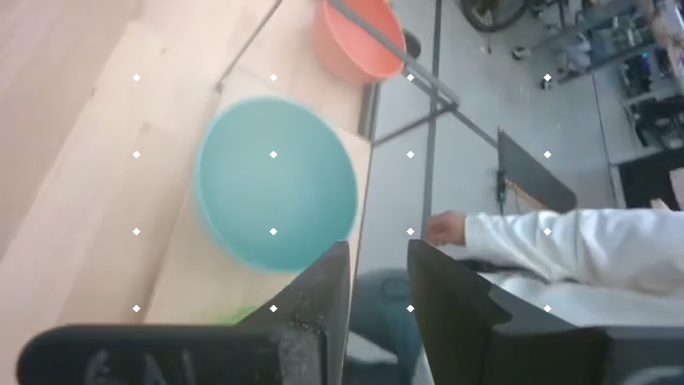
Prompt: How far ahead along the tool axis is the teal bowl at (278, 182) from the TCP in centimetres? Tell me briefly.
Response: 21.8 cm from the fingertips.

